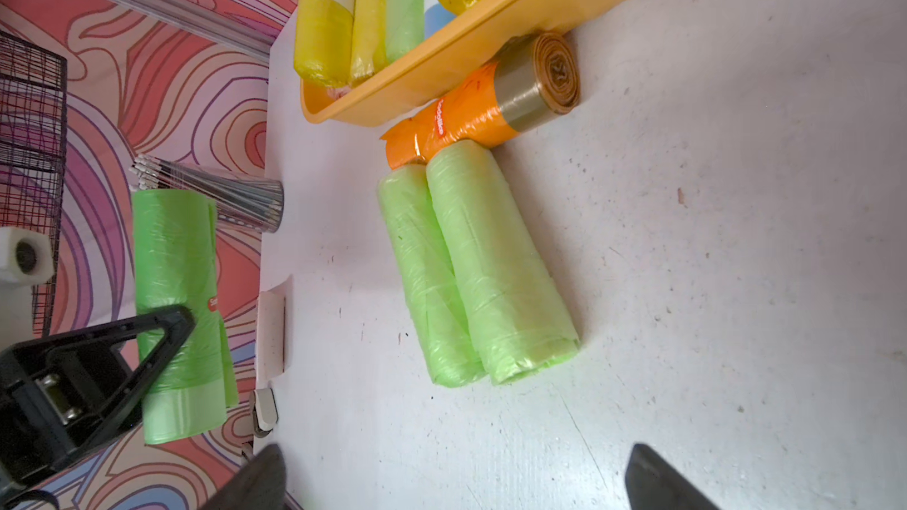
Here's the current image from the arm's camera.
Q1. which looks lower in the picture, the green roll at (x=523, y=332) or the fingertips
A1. The fingertips

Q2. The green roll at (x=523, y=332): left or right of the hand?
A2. Right

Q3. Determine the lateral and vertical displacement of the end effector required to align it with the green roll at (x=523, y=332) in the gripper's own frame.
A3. Right by 3.4cm, down by 3.2cm

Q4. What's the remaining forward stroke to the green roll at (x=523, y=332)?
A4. 9.2cm

